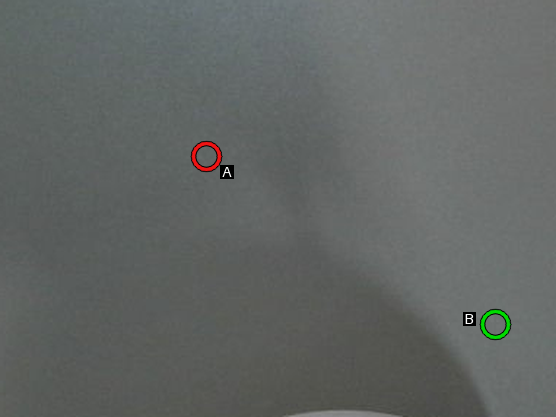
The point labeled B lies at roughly 29.8 cm from the camera.
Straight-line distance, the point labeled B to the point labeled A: 14.8 cm.
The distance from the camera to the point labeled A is 29.8 cm.
